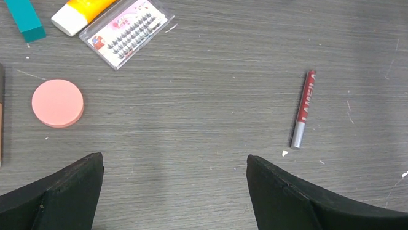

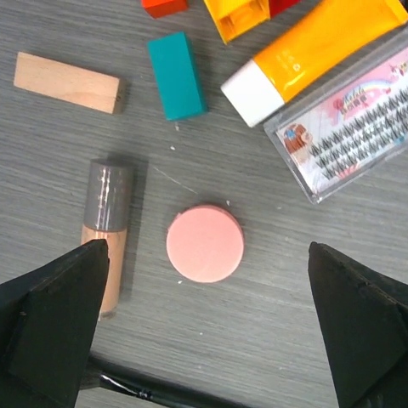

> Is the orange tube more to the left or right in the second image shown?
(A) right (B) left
A
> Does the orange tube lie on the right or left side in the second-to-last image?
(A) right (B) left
B
